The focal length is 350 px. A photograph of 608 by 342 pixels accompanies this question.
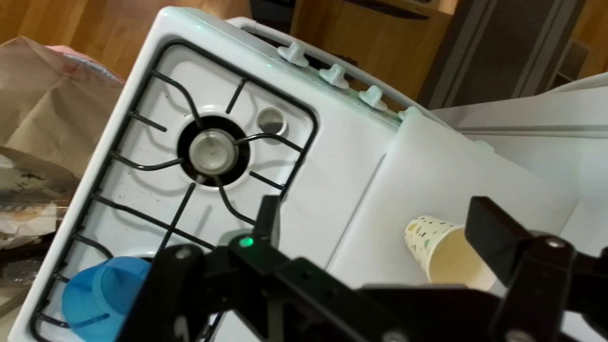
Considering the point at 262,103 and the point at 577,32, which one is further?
the point at 577,32

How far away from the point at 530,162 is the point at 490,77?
0.920 m

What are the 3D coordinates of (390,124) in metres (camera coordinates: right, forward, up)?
(0.121, 0.503, 0.068)

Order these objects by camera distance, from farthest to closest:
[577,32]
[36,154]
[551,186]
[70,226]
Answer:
[577,32] > [36,154] > [551,186] > [70,226]

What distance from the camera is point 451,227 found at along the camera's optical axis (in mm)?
403

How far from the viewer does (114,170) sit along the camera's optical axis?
1.564ft

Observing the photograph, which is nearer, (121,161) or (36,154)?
(121,161)

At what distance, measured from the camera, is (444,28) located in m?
1.479

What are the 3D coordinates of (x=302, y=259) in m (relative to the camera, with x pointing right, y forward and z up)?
(-0.001, 0.099, -0.025)

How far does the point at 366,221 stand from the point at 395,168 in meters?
0.086

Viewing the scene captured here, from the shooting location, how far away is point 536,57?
140.5 cm

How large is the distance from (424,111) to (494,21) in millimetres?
1120

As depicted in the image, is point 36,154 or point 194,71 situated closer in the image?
point 194,71

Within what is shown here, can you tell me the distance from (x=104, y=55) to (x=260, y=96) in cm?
128.4

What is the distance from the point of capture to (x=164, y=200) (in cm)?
48.8

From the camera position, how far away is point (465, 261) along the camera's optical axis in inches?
16.90

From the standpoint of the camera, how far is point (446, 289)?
0.097 meters

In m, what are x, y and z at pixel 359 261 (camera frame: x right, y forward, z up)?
(0.077, 0.506, -0.131)

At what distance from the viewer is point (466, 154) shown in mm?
500

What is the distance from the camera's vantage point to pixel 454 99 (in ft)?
4.635

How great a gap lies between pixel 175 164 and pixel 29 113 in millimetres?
379

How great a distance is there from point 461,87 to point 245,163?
3.965ft

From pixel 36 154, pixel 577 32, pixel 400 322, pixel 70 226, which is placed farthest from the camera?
pixel 577 32
